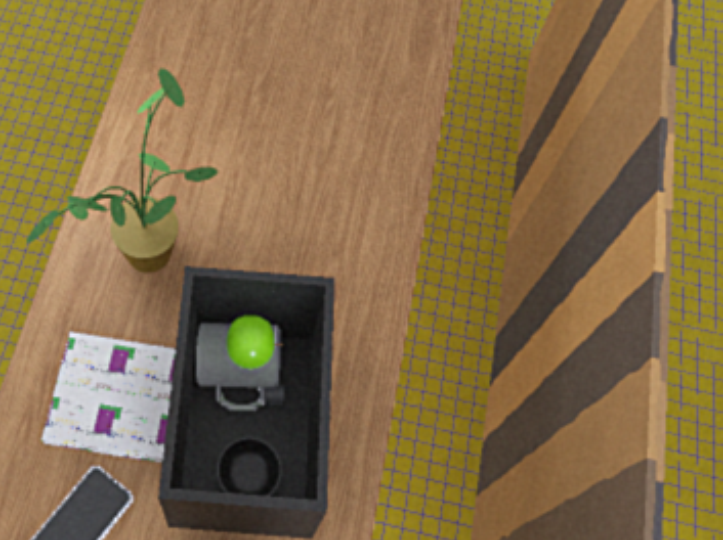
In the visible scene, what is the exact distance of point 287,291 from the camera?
1275mm

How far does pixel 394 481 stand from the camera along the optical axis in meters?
2.056

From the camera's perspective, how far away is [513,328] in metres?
2.050

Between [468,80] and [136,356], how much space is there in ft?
4.658

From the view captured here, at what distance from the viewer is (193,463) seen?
1.352 metres

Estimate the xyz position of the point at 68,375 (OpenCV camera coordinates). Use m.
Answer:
(-0.429, 0.156, 1.359)

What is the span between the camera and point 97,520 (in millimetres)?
1297

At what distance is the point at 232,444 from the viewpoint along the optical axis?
4.417ft

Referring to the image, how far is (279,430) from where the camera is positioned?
138.7 centimetres

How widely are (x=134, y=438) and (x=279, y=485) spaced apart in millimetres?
217

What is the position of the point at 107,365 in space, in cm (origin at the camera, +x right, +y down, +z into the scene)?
(-37.4, 14.2, 137.3)

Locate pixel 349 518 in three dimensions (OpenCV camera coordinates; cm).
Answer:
(-2.0, 34.7, 135.5)

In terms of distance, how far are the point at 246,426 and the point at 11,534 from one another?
1.174ft

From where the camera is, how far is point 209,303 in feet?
4.346

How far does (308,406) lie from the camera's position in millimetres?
1408
